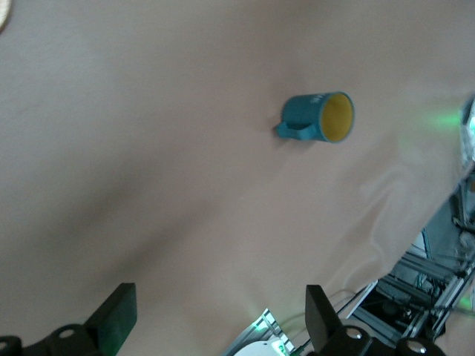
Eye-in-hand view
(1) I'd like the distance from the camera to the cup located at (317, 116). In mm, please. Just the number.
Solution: 432
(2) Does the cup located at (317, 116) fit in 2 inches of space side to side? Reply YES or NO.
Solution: NO
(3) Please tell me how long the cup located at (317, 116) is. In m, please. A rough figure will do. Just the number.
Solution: 0.12
